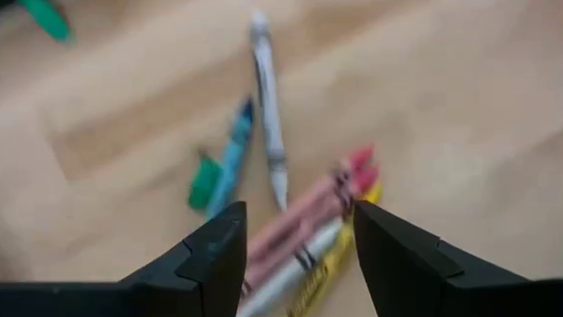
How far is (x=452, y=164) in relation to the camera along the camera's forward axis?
0.506ft

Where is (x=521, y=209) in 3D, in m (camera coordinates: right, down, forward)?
(0.113, 0.024, 0.153)

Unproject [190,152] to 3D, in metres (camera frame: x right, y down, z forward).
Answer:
(-0.044, -0.003, 0.153)

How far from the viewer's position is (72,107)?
6.08 inches

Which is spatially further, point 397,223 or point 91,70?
point 91,70

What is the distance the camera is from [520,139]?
15.6 cm

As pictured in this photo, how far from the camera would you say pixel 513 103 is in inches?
6.20

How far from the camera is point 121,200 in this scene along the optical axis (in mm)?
151

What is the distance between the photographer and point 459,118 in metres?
0.156

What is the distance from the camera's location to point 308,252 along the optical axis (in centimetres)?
14.5

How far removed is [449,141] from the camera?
6.11 inches

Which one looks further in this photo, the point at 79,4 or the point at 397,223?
the point at 79,4

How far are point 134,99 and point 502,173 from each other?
0.593 feet

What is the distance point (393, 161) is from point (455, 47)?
2.56 inches

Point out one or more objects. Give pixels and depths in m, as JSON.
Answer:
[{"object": "grey crayon", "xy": [267, 105], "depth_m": 0.152}]

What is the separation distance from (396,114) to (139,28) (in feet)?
0.439
